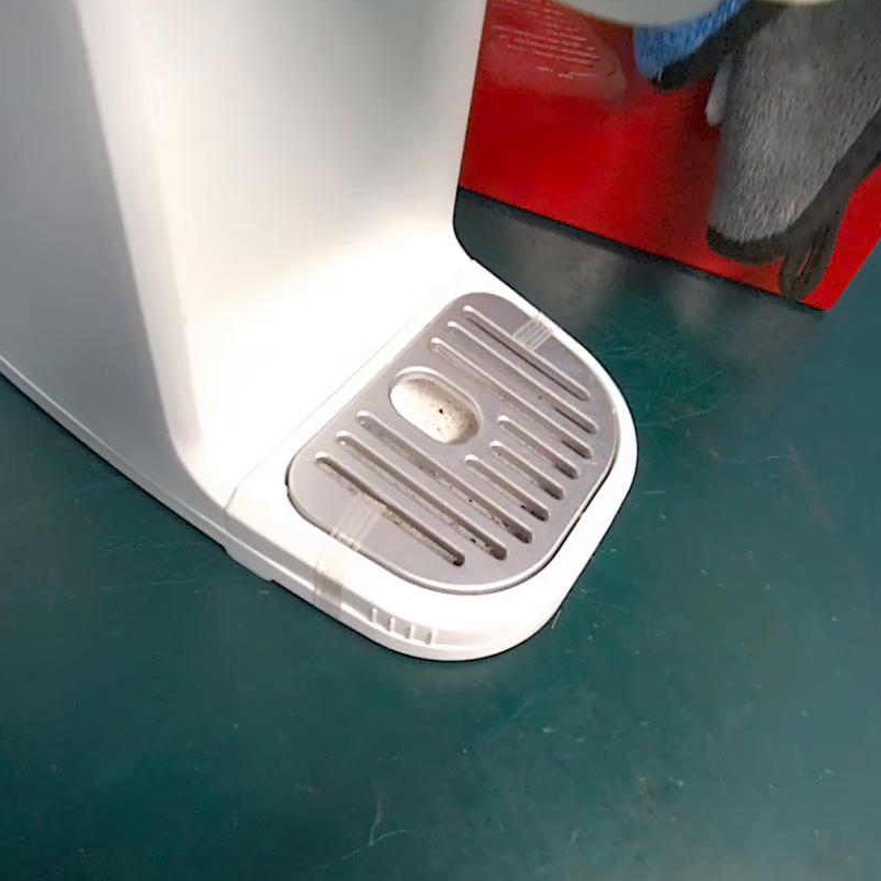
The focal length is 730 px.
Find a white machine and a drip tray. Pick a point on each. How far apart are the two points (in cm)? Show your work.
White machine: pixel (163, 64), depth ≈ 11.1 cm
Drip tray: pixel (454, 473), depth ≈ 19.6 cm
Gap across the image ≈ 6.1 cm
Depth gap = 19.6 - 11.1 = 8.5 cm
Straight-line distance = sqrt(gap across the image^2 + depth gap^2) = sqrt(6.1^2 + 8.5^2) = 10.5 cm
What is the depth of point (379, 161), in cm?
16.8
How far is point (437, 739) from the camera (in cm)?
18.5
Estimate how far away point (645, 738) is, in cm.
20.0
